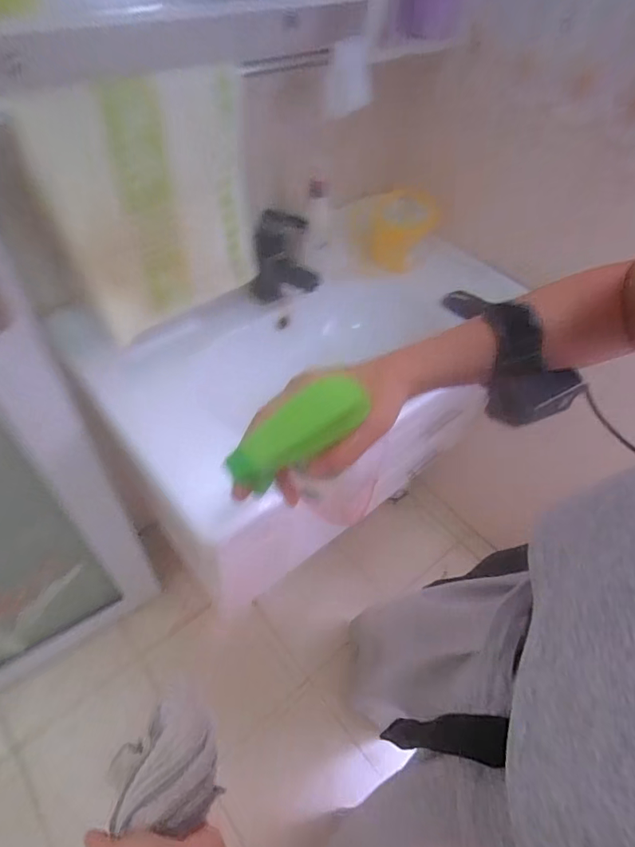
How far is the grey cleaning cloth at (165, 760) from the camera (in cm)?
37.4
